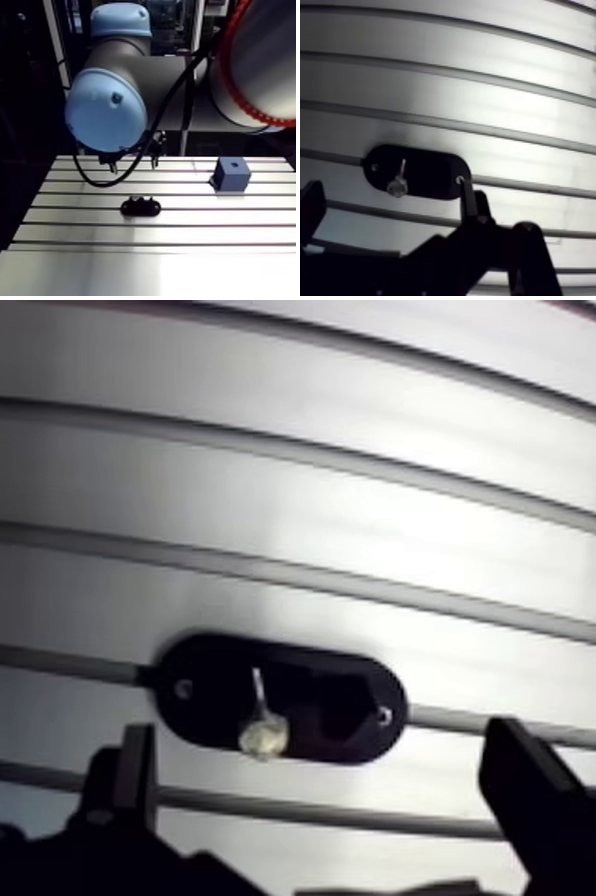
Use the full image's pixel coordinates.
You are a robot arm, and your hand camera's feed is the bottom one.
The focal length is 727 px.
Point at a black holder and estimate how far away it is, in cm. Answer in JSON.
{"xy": [203, 687], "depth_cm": 28.2}
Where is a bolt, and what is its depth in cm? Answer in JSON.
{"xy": [259, 725], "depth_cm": 24.7}
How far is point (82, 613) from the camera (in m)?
0.287
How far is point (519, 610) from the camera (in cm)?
30.0
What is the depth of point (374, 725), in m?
0.288
